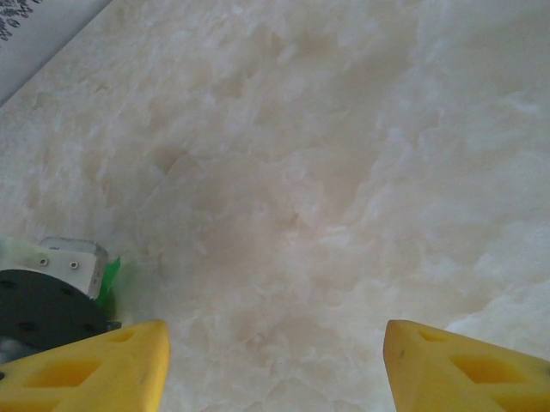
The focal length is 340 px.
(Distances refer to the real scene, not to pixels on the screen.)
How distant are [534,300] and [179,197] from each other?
0.256 meters

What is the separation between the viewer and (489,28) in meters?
0.189

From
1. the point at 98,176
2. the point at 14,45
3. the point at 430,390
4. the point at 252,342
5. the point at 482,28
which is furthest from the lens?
the point at 14,45

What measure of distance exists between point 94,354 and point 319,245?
0.166 m

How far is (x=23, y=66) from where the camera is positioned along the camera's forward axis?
52.6 cm

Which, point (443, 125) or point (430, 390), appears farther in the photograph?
point (443, 125)

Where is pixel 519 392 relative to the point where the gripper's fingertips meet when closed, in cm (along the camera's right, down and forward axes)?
(4.1, -0.4, -3.6)

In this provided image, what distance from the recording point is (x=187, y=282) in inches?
10.92

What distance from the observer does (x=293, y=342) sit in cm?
22.1

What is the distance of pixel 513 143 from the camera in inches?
6.85

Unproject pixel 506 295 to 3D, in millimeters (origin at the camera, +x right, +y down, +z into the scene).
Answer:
(115, 43, 165)

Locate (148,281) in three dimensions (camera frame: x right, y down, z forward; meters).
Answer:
(-0.114, 0.064, 0.302)

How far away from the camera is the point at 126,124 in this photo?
0.358 meters

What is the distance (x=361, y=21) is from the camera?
0.232 metres

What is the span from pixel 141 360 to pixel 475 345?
74 mm

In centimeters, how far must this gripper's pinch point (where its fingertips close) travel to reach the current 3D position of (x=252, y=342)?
15.6

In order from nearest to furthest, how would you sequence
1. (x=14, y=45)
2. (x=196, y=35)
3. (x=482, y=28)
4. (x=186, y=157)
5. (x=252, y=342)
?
(x=482, y=28) → (x=252, y=342) → (x=186, y=157) → (x=196, y=35) → (x=14, y=45)

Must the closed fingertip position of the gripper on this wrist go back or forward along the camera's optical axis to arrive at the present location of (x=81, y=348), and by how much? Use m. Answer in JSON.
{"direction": "back", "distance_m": 0.021}

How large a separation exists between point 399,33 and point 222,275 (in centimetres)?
20.8

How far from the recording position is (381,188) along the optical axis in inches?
8.13

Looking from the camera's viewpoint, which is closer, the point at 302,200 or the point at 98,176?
the point at 302,200

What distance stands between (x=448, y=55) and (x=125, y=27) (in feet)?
1.175

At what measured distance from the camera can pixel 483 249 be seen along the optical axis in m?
0.174

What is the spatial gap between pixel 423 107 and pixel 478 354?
166 millimetres

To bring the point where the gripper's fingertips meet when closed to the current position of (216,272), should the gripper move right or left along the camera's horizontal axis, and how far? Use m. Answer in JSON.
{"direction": "left", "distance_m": 0.046}

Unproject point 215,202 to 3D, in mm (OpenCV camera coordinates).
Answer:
(-49, -5, 275)

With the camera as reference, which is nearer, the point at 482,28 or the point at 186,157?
the point at 482,28
